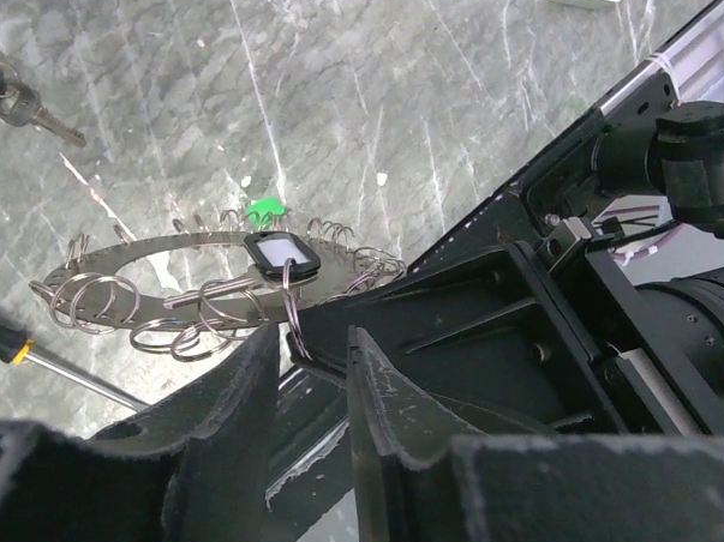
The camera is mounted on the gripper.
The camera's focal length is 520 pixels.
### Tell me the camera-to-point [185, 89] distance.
33.8 cm

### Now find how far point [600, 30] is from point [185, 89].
37.1 cm

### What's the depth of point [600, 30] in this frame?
47.5 cm

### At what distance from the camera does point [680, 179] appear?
39.1 cm

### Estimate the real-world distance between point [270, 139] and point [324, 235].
8.1 cm

